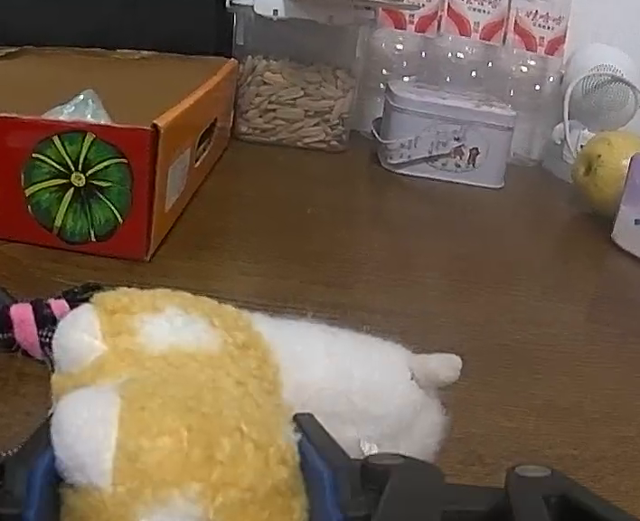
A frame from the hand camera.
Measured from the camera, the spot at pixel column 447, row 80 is 57.7 cm away.
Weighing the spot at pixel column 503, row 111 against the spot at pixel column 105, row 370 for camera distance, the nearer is the spot at pixel column 105, row 370.
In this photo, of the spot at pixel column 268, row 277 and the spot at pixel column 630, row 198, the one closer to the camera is the spot at pixel column 268, row 277.
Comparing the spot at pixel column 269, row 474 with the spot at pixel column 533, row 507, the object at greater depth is the spot at pixel column 269, row 474.
